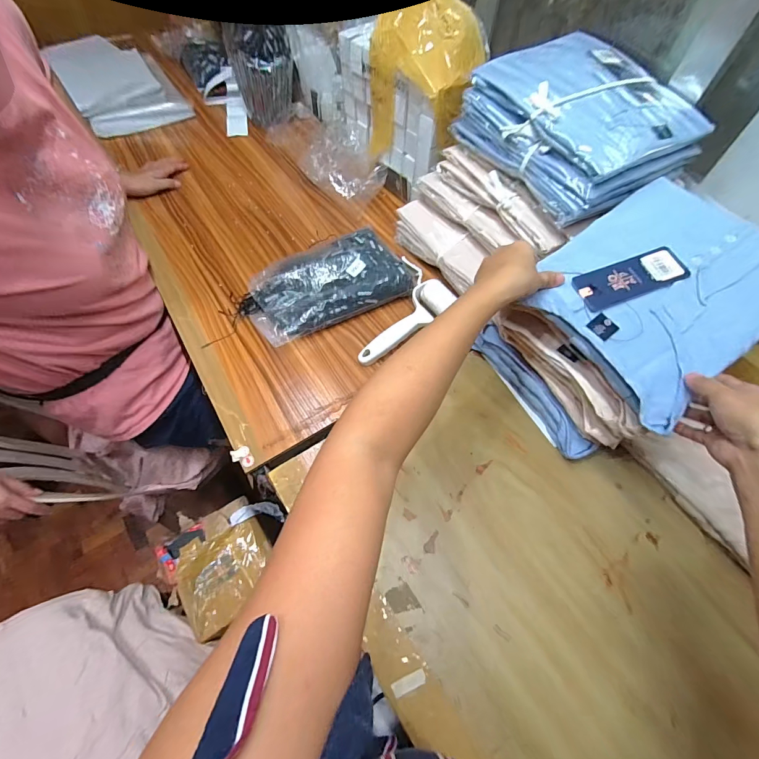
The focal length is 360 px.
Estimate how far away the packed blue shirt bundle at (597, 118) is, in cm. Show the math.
Opposite edges: (493, 58), (643, 185)
Physical size ≈ 27.4 cm
Size in the image = sqrt((643 - 493)^2 + (185 - 58)^2) = 197 px
Distance from the camera = focal length * physical size / size in the image = 360 * 27.4 / 197 = 50.1 cm
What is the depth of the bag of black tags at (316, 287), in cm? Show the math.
Opposite edges: (242, 314), (397, 255)
Physical size ≈ 27.7 cm
Size in the image = sqrt((397 - 242)^2 + (314 - 255)^2) = 166 px
Distance from the camera = focal length * physical size / size in the image = 360 * 27.7 / 166 = 60.1 cm
